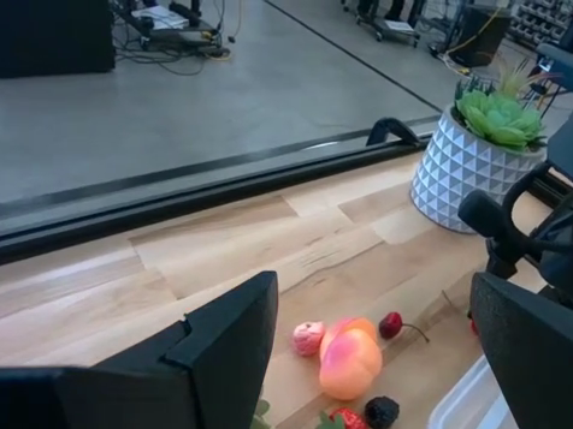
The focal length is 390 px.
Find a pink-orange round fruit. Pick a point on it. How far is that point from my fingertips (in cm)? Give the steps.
Where the fingertips would meet: at (376, 288), depth ≈ 11.0 cm
Pink-orange round fruit: at (352, 358), depth ≈ 30.2 cm
Ahead = object depth - fingertip depth = 30.2 - 11.0 = 19.2 cm
Right of the fingertips ≈ -0.1 cm
Down from the fingertips ≈ 8.8 cm
Distance = sqrt(ahead^2 + right^2 + down^2) = sqrt(19.2^2 + (-0.1)^2 + 8.8^2) = 21.1 cm
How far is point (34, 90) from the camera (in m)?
2.107
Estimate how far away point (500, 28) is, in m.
4.041
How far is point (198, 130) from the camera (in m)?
2.211
